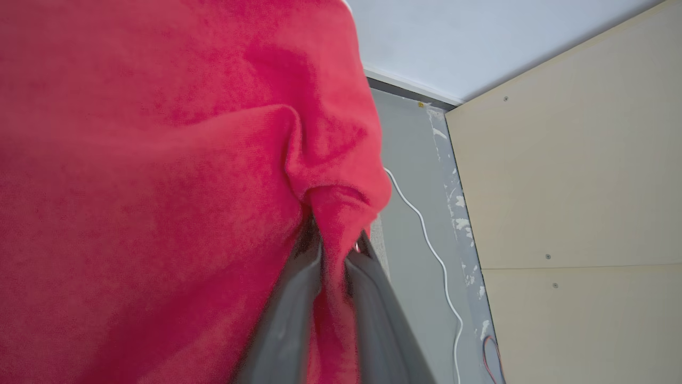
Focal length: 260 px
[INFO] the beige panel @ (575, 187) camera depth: 0.65 m
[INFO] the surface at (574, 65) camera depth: 0.66 m
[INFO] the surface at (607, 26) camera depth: 0.61 m
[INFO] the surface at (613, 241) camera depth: 0.59 m
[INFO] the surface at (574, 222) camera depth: 0.65 m
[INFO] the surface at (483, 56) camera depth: 0.67 m
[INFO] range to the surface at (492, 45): 0.64 m
